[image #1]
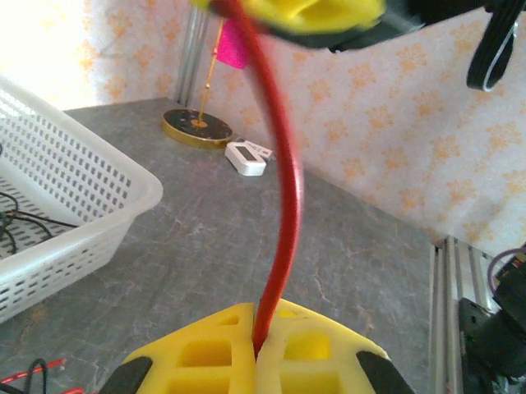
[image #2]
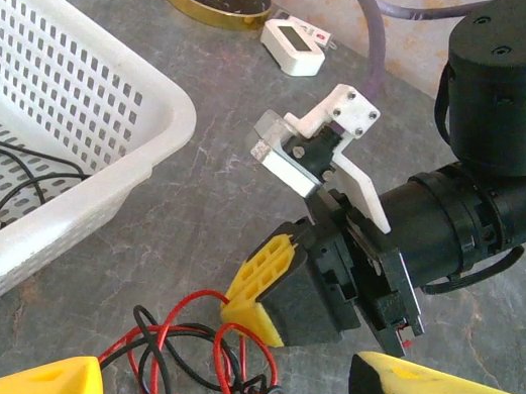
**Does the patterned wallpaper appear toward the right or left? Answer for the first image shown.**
Right.

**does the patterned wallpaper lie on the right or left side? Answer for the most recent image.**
Right.

